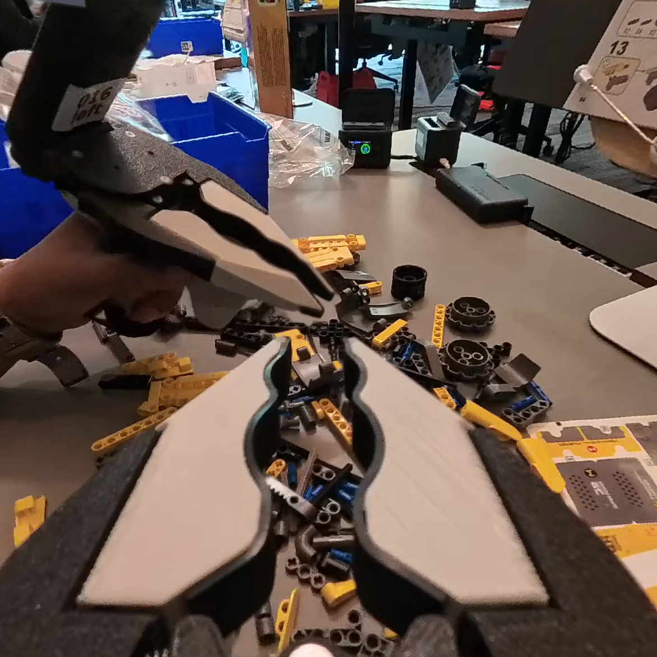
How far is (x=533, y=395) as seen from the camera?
0.993ft

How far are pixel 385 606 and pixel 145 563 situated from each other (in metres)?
0.039

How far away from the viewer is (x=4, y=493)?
251 millimetres

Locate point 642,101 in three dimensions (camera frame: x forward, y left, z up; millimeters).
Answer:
(301, -192, 135)

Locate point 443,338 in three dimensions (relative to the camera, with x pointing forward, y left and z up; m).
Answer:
(0.363, -0.091, -0.012)

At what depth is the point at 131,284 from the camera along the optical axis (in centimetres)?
27.6

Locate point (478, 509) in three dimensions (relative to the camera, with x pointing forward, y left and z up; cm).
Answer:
(7.4, -2.6, -3.2)

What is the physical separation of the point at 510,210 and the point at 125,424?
0.461m

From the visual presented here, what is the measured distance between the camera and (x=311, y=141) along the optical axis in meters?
0.631

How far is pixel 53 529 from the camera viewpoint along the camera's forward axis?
69 millimetres

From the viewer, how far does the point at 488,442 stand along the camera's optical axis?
0.298ft

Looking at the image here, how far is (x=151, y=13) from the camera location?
224 millimetres

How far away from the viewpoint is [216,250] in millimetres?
246

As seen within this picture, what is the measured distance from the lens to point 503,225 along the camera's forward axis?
0.535 meters
